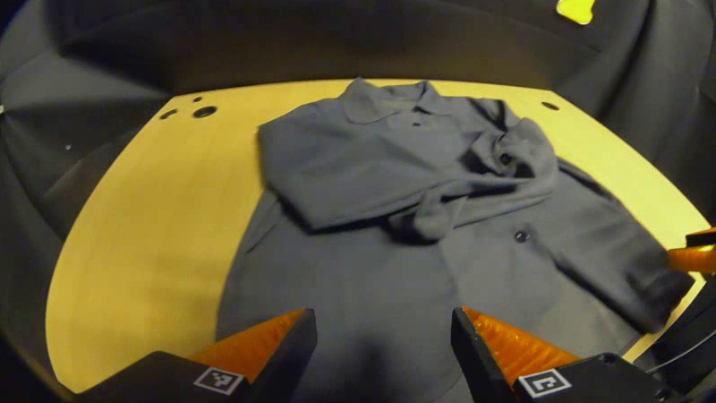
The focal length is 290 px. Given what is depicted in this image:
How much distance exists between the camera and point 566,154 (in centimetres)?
42.7

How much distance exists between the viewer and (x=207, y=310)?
0.680 feet

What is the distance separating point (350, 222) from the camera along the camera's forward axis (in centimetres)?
27.8

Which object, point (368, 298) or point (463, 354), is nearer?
point (463, 354)

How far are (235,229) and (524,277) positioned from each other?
286 mm

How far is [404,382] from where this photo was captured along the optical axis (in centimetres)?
16.1

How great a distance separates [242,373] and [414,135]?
12.33 inches

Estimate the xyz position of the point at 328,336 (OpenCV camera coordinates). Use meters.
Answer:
(-0.024, 0.114, 0.192)

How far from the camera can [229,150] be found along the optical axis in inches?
15.72

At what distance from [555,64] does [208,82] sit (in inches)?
36.46

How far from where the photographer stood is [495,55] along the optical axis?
570 millimetres

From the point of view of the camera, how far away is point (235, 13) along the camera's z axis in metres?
0.410

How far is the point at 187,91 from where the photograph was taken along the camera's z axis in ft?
1.848

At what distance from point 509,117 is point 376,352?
1.525 feet

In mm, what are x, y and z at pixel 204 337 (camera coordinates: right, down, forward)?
(-129, 127, 187)

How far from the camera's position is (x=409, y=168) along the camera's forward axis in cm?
27.8

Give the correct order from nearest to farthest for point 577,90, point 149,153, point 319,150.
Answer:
point 319,150 < point 149,153 < point 577,90

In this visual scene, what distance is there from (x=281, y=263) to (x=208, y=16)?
0.549 meters

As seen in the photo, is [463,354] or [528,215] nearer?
[463,354]

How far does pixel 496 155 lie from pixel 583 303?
0.656ft

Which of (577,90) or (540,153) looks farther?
(577,90)

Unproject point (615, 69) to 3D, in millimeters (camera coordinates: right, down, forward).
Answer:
(803, -468, 529)

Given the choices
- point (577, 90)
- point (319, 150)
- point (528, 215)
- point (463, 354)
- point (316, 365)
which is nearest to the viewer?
point (463, 354)
